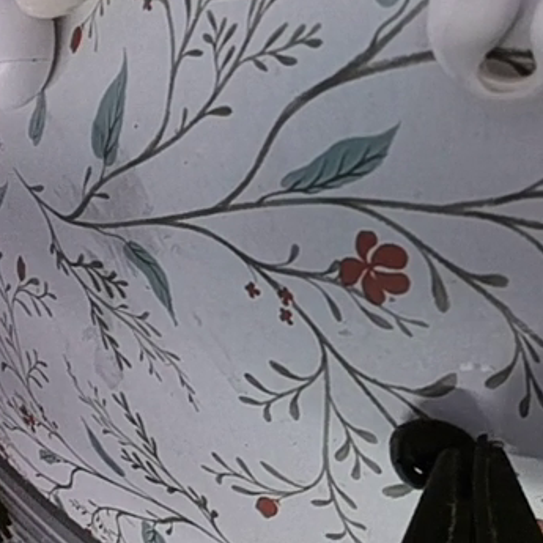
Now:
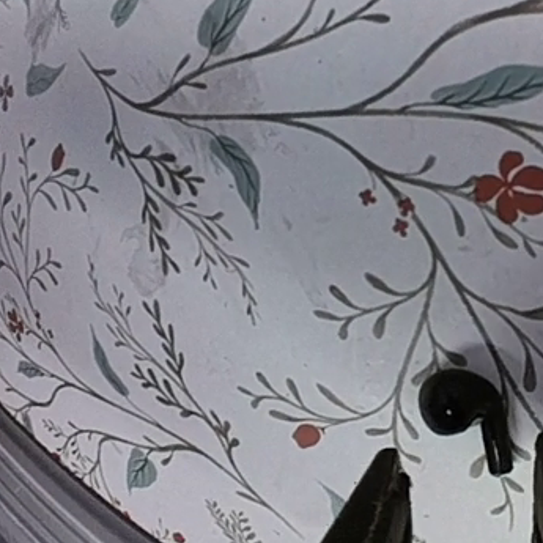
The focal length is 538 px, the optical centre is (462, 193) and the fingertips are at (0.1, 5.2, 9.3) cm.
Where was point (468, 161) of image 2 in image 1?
[327, 246]
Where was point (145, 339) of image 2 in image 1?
[123, 426]
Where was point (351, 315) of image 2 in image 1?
[269, 400]
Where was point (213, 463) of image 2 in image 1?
[204, 532]
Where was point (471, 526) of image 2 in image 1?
out of view
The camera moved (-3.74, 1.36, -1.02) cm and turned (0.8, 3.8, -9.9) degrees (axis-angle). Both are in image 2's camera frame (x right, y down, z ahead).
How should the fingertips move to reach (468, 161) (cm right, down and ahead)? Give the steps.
In image 1: (327, 246)
Lens distortion: small
Corrected for the turn = (327, 246) rotated by (-0.8, -3.8, 9.9) degrees = (280, 227)
Shift in x = 280 − 468 = -188 px
Pixels from centre = 280 − 462 = -182 px
Depth = (focal length × move right − pixels from centre × move ahead) ÷ shift = (538 × (-3.74) − (-182) × (-1.02)) ÷ (-188) = (-2012.12 − 185.64) ÷ (-188) = -2197.76 ÷ (-188) = 11.7 cm
Right of the camera = (x − centre x) × depth ÷ focal length = (468 − 462) × 11.7 ÷ 538 = 0.1 cm
Down from the camera = (y − centre y) × depth ÷ focal length = (161 − 193) × 11.7 ÷ 538 = -0.7 cm
From the fingertips = (right, down, depth) − fingertips = (0.1, -0.7, 11.7) − (0.1, 5.2, 9.3) = (0.0, -5.9, 2.4) cm
Would closing now pinch that exact spot? no
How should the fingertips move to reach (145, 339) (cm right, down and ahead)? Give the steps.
In image 1: (123, 426)
Lens distortion: too large to triangulate
Depth by eye ≈ 15.2 cm
Right of the camera ≈ -10.5 cm
Down from the camera ≈ 4.8 cm
From the fingertips = (right, down, depth) − fingertips = (-10.5, 4.8, 15.2) − (0.1, 5.2, 9.3) = (-10.6, -0.4, 5.9) cm
Would closing now pinch that exact spot? no
